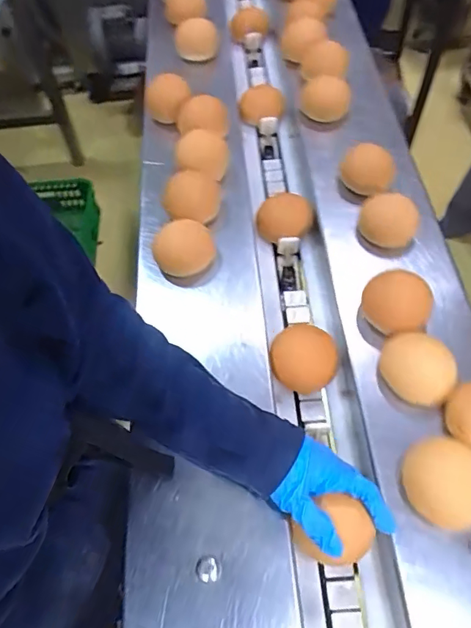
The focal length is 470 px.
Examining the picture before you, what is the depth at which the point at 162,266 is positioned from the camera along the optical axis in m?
0.594

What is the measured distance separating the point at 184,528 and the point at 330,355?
0.778 feet

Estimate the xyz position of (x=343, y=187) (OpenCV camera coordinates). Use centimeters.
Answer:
(15.2, -17.9, 66.0)

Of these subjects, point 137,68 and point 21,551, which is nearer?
point 21,551

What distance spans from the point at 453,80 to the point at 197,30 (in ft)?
5.819

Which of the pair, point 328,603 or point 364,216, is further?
point 364,216

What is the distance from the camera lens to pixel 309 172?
71.0cm

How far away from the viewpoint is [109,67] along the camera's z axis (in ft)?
6.224

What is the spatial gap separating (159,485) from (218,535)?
0.074 m

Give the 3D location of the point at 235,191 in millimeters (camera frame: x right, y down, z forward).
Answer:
(0, -178, 675)

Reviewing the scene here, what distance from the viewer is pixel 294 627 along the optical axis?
41.4 centimetres

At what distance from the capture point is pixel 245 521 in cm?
45.0

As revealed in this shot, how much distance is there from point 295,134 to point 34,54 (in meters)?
1.447

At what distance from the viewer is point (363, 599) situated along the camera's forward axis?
1.467 feet

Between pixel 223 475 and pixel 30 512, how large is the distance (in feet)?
0.709

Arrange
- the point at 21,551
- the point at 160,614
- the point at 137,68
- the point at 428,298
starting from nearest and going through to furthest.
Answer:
the point at 21,551
the point at 160,614
the point at 428,298
the point at 137,68

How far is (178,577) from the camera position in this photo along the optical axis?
439mm

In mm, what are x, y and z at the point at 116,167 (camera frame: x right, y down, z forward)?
(-522, -640, 2026)

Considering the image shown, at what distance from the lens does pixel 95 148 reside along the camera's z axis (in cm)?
209.5

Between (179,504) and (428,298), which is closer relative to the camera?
(179,504)

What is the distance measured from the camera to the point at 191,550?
447mm

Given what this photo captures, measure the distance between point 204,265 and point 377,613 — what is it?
41.3cm

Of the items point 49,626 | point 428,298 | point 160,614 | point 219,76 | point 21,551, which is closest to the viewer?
point 21,551
